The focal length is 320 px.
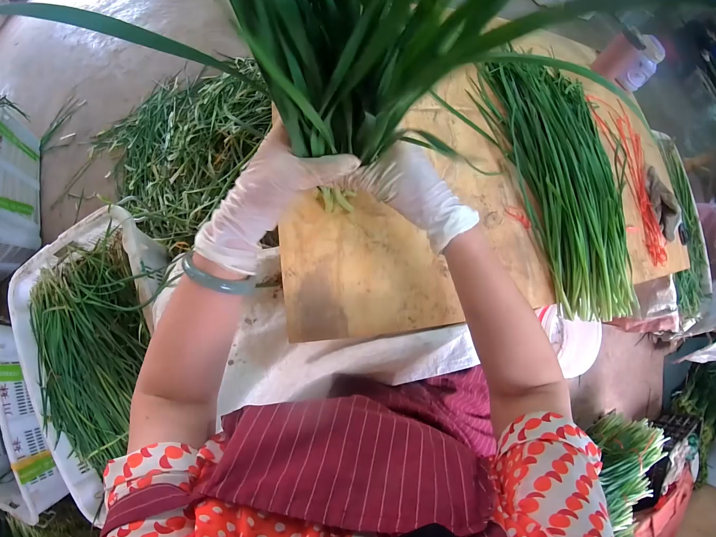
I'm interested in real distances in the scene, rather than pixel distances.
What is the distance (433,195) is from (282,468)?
0.236 meters

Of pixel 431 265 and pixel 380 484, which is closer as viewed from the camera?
pixel 380 484

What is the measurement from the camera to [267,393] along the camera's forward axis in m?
0.368

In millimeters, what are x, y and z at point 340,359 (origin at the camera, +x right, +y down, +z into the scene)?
(-19, 101, 348)

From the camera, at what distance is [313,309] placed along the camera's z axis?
37.3cm

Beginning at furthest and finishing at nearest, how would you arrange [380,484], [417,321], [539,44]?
[539,44] → [417,321] → [380,484]

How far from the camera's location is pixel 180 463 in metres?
0.176

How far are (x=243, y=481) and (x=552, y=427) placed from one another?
23.5 centimetres

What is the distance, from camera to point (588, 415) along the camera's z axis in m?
0.829

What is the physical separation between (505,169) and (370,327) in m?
0.307

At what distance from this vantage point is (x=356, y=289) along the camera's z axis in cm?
38.2

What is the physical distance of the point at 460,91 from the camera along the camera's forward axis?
1.472 feet

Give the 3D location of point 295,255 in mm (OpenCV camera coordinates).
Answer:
(-74, -16, 382)

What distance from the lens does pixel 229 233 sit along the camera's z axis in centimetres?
23.8

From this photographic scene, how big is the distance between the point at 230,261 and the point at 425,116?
356 millimetres

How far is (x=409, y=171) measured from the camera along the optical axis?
0.835ft

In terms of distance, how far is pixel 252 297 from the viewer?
44.1 centimetres

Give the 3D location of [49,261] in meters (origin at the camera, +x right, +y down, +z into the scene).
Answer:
(-0.691, -0.021, 0.479)

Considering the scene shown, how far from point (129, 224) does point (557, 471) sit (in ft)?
2.305

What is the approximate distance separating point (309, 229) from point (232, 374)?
0.213m

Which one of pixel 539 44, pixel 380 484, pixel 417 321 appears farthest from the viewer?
pixel 539 44

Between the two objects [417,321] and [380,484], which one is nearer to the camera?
[380,484]
